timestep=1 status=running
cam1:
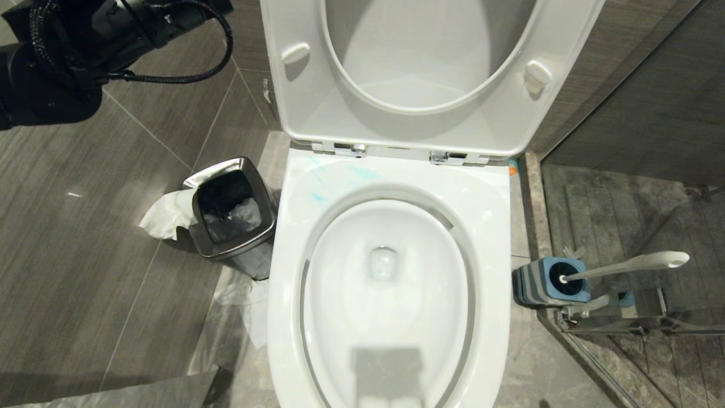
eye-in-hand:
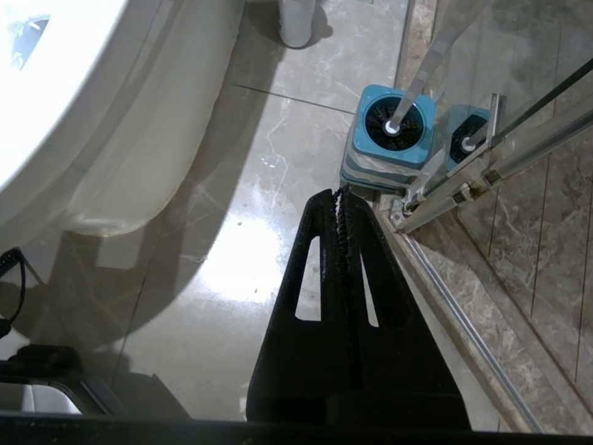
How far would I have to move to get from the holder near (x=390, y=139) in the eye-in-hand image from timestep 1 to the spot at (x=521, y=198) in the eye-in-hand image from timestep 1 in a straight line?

28.9 cm.

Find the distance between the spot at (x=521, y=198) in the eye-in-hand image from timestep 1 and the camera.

66.5 cm.

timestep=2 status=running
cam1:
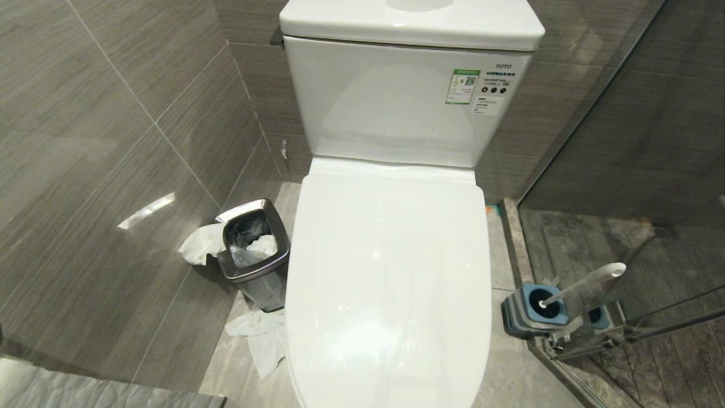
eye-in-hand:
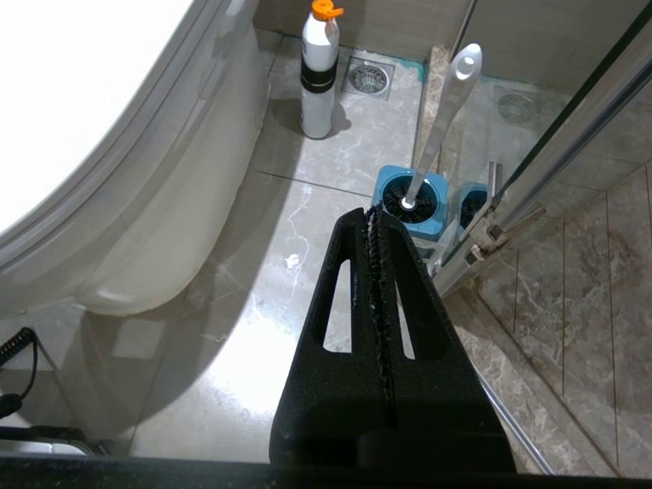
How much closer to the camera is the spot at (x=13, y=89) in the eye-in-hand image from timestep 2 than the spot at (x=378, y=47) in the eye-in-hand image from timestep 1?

41.7 cm.

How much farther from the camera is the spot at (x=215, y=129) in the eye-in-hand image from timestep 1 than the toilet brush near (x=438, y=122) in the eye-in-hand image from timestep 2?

22.8 cm.

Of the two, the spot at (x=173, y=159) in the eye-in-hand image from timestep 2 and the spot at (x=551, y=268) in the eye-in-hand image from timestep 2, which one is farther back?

The spot at (x=551, y=268) in the eye-in-hand image from timestep 2.

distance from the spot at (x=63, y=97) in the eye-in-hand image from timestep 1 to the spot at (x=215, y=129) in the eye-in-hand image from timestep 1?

41.4 cm.

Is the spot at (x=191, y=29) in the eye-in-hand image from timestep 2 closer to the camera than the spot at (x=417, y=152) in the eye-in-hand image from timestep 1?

Yep.

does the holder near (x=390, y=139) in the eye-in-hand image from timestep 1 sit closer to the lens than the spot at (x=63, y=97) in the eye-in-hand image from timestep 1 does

Nope.

